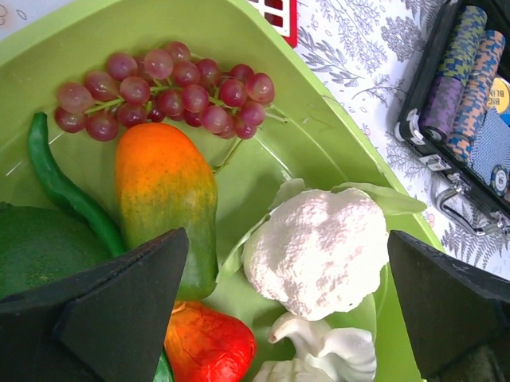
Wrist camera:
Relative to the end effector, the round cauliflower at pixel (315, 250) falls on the right.
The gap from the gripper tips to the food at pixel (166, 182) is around 9.3 cm.
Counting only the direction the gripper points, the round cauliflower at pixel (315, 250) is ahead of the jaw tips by 3.8 cm.
